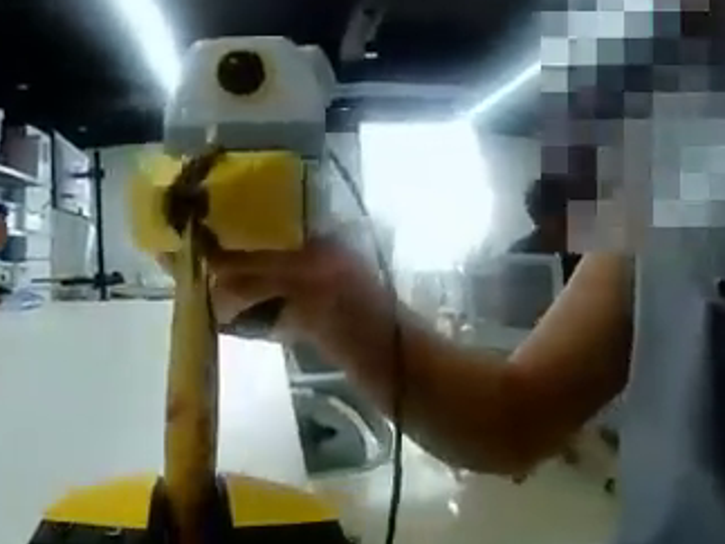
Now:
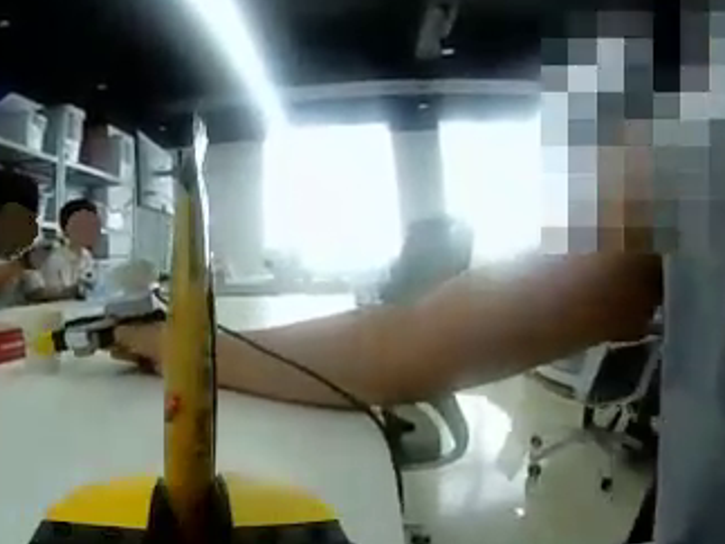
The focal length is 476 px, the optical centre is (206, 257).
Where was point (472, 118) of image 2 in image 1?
[393, 120]
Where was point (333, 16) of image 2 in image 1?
[256, 19]
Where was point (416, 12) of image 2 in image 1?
[342, 16]
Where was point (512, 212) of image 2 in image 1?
[434, 212]
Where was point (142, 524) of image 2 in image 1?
on the gripper
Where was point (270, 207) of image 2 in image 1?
hidden
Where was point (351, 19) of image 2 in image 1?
[275, 22]
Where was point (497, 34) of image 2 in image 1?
[422, 40]
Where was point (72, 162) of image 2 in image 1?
out of view
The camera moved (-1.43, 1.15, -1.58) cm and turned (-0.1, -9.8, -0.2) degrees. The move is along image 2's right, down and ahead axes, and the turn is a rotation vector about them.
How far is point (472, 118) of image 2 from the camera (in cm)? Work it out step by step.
In image 1: (393, 120)
Lens distortion: too large to triangulate
Depth: about 418.3 cm
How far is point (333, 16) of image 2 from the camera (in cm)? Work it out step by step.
In image 1: (256, 19)
Lens distortion: too large to triangulate
Depth: about 323.8 cm
